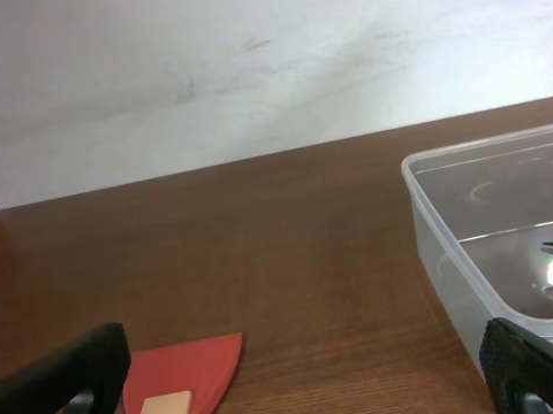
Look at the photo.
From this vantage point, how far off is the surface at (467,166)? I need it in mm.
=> 299 mm
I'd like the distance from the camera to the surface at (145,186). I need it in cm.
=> 62.5 cm
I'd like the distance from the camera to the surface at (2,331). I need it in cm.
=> 40.2 cm
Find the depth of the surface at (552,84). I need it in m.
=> 0.557 m
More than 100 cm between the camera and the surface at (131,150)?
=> no
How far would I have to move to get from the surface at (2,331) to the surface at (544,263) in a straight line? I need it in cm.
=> 52.2 cm
